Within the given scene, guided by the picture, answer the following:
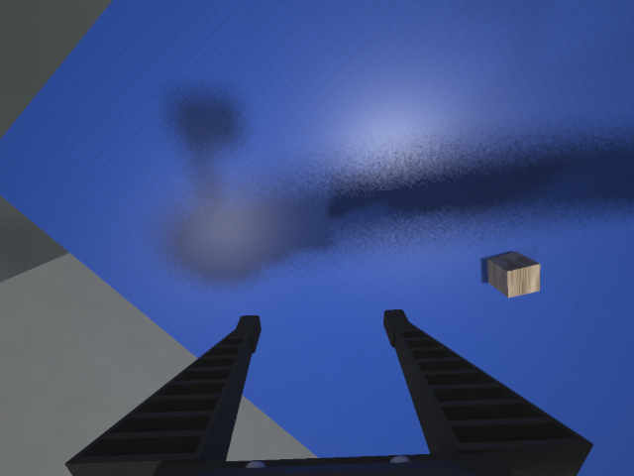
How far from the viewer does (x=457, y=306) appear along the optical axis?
26.0 cm

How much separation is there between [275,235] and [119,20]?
18.9 centimetres

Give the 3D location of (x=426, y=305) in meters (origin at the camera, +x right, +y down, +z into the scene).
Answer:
(0.111, 0.069, 0.259)

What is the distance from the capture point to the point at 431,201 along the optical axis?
22.4cm

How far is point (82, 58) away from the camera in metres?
0.186

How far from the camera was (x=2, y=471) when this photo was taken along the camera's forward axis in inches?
13.49

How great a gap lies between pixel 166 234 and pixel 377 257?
19.5 cm

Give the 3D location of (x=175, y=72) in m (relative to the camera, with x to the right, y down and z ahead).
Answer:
(-0.105, -0.123, 0.190)

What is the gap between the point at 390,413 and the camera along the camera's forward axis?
0.309 meters

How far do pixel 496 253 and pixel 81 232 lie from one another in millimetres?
382

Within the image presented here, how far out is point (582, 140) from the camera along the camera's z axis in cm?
20.8

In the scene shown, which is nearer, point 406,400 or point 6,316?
point 406,400

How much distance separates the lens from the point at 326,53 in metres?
0.187

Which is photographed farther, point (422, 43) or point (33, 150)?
point (33, 150)

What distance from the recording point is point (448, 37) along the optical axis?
0.604ft

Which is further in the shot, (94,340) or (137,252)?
(94,340)

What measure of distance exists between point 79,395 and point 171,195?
49.0 centimetres
